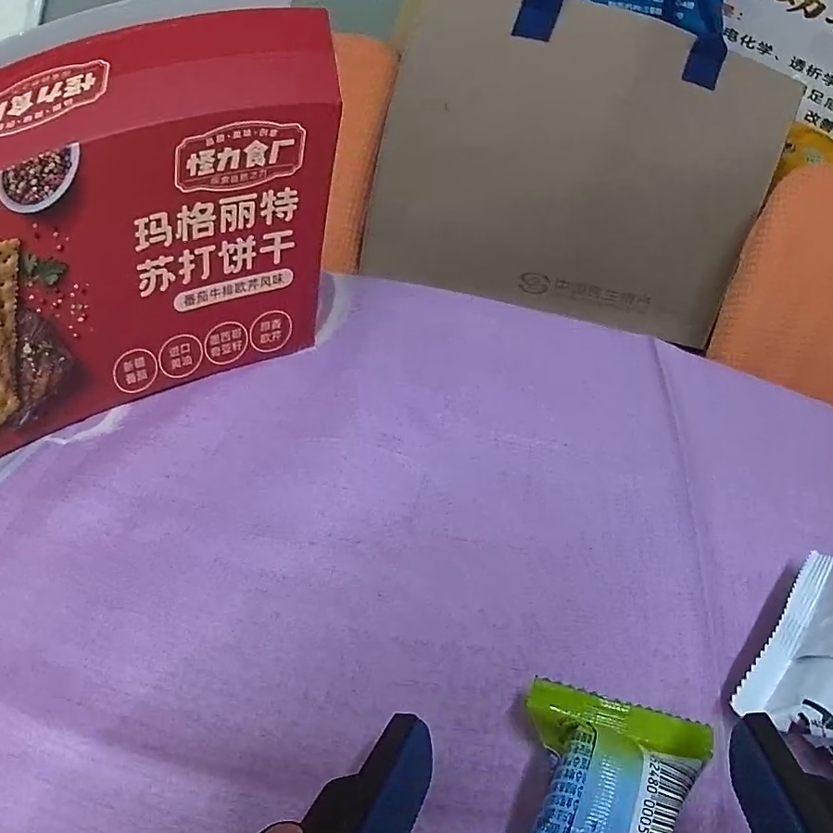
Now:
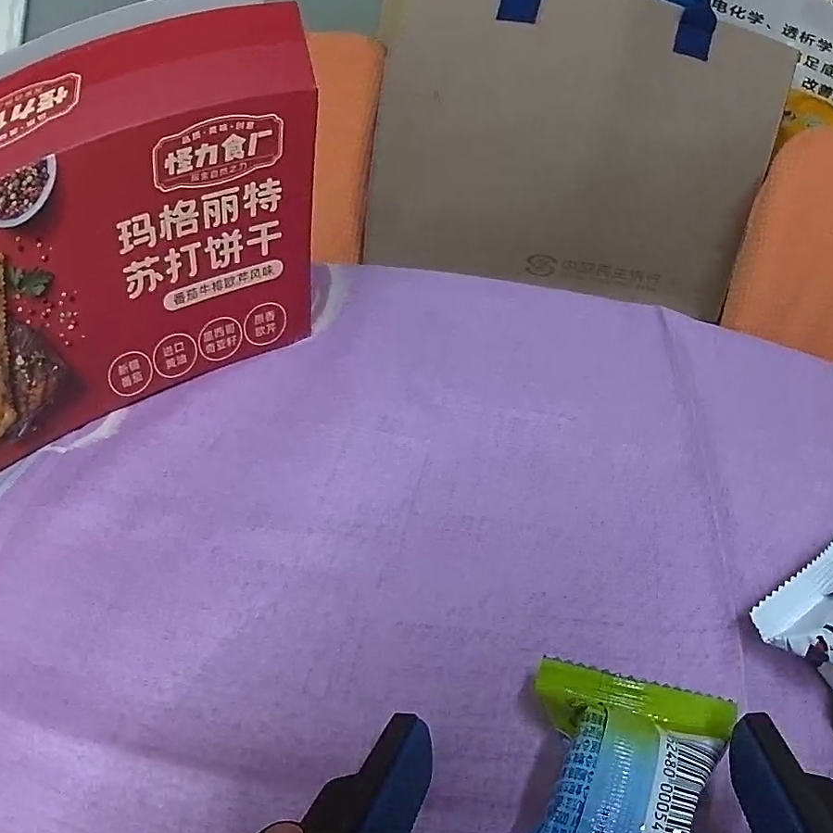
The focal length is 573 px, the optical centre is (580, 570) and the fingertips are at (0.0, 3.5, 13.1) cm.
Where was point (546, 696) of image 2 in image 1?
[536, 715]
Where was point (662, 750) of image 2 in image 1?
[645, 768]
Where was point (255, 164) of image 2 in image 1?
[275, 172]
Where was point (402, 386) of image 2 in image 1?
[403, 403]
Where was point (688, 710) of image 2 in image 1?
[669, 732]
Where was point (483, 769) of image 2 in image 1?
[474, 781]
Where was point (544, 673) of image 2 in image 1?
[535, 692]
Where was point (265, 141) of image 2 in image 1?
[287, 150]
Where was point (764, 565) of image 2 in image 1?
[744, 596]
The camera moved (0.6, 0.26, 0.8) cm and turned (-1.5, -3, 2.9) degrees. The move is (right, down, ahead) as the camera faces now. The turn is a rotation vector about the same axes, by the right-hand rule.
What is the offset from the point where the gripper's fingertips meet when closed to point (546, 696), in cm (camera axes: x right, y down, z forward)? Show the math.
In image 1: (536, 715)
Lens distortion: small
Corrected for the turn = (536, 715) rotated by (1.5, 3, -2.9) degrees = (573, 700)
Disparity in x = 573 − 546 = 27 px
Pixels from centre = 573 − 580 = -7 px
Depth = (focal length × move right − pixels from centre × move ahead) / disparity = (573 × 0.6 − (-7) × 0.8) / 27 = (343.8 − (-5.6)) / 27 = 349.4 / 27 = 12.9 cm
Right of the camera = (x − centre x) × depth / focal length = (546 − 580) × 12.9 / 573 = -0.8 cm
Down from the camera = (y − centre y) × depth / focal length = (696 − 570) × 12.9 / 573 = 2.8 cm
Offset = (right, down, depth) − fingertips = (-0.8, 2.8, 12.9) − (0.0, 3.5, 13.1) = (-0.8, -0.7, -0.2) cm
If I closed now, would that point be between the fingertips? yes
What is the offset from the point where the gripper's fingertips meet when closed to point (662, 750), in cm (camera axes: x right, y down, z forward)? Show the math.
In image 1: (645, 768)
Lens distortion: small
Corrected for the turn = (645, 768) rotated by (1.5, 3, -2.9) degrees = (684, 749)
Disparity in x = 684 − 662 = 22 px
Pixels from centre = 684 − 580 = 104 px
Depth = (focal length × move right − pixels from centre × move ahead) / disparity = (573 × 0.6 − 104 × 0.8) / 22 = (343.8 − 83.2) / 22 = 260.6 / 22 = 11.8 cm
Right of the camera ≈ 1.8 cm
Down from the camera ≈ 3.9 cm
Offset = (right, down, depth) − fingertips = (1.8, 3.9, 11.8) − (0.0, 3.5, 13.1) = (1.8, 0.4, -1.3) cm
If I closed now, would that point be between the fingertips? yes
